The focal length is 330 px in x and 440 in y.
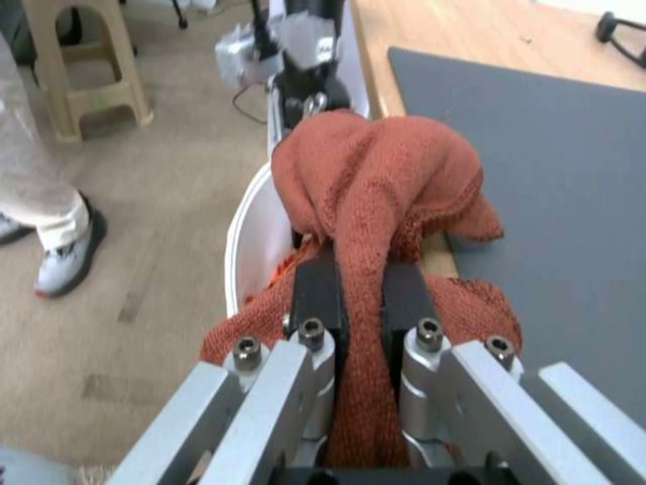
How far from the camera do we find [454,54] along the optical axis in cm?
41.3

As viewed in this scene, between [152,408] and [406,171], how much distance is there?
890mm

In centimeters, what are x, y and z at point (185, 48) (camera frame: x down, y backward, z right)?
(-89.5, -199.8, -84.3)

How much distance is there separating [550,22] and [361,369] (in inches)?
27.93

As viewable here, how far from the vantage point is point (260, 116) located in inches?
64.02

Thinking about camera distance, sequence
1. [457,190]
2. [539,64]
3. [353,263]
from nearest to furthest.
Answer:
1. [353,263]
2. [457,190]
3. [539,64]

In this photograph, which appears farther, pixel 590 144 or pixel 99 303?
pixel 99 303

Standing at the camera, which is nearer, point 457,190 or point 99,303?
point 457,190

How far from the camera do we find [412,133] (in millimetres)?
137

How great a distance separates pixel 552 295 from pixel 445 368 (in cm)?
16.7

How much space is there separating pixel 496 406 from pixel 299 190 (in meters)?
0.113

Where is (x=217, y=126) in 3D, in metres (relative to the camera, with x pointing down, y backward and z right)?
(-0.418, -1.552, -0.503)

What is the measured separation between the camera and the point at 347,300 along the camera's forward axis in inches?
4.02

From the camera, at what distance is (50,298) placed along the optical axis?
958mm

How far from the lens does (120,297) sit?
986 mm

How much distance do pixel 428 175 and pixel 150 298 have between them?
103.7 cm

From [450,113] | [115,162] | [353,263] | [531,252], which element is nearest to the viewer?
[353,263]

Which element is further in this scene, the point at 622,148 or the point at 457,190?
the point at 622,148

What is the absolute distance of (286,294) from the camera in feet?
0.393

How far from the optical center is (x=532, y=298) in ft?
0.643

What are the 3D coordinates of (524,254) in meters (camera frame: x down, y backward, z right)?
(0.006, -0.216, 0.134)

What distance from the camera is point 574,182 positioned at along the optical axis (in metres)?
0.281

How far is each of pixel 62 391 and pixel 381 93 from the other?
954 millimetres
